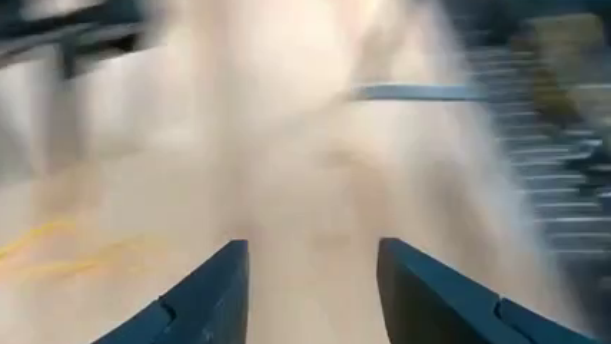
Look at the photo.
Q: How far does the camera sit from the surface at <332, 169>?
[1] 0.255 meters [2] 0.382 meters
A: 2
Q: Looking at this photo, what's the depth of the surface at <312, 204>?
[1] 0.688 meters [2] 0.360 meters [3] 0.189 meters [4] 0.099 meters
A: 2
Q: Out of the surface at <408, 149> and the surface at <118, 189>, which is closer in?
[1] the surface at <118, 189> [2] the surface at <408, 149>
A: 1
